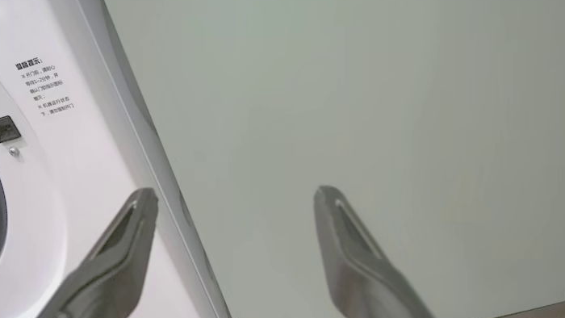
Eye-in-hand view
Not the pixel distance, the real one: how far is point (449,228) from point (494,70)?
approx. 17.5 centimeters
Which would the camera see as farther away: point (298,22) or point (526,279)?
point (526,279)
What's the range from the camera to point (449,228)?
approx. 45.8 centimeters
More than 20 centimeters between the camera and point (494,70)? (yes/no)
yes
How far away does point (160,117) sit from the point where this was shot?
approx. 35.1 centimeters
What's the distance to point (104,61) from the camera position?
approx. 32.6 centimeters
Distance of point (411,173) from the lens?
approx. 41.7 centimeters
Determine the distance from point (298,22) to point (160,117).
approx. 14.6 centimeters
